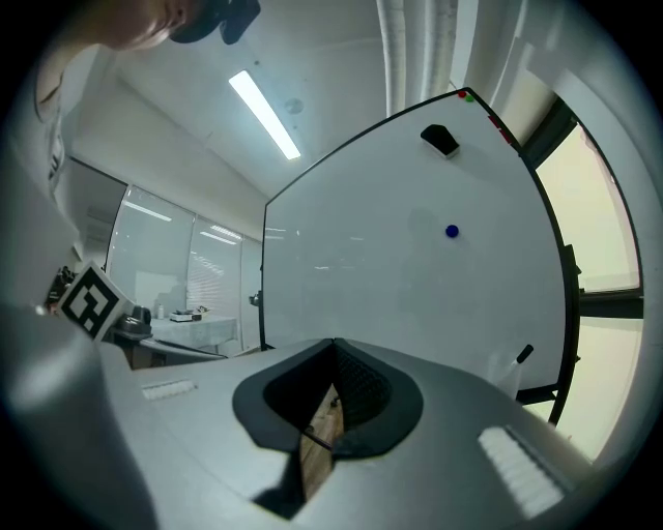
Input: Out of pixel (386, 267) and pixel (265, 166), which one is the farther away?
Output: My answer is pixel (265, 166).
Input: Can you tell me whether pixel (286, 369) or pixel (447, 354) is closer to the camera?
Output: Pixel (286, 369) is closest.
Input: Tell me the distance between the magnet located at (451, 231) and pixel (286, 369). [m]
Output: 0.41 metres
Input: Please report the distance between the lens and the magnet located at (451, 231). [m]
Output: 0.32 metres or so.
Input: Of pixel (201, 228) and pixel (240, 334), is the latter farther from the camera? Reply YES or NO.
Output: YES
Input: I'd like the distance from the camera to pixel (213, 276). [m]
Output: The camera is 2.26 metres from pixel (213, 276).
